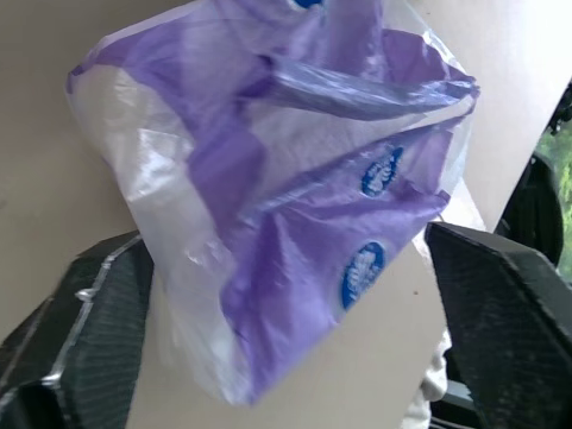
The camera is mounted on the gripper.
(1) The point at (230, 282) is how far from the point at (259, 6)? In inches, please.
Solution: 3 in
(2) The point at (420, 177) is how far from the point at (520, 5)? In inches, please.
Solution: 11 in
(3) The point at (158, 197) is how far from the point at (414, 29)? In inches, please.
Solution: 4 in
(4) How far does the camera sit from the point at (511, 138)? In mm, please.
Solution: 323 mm
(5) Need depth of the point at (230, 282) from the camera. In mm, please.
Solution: 94 mm
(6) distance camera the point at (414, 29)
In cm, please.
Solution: 14 cm
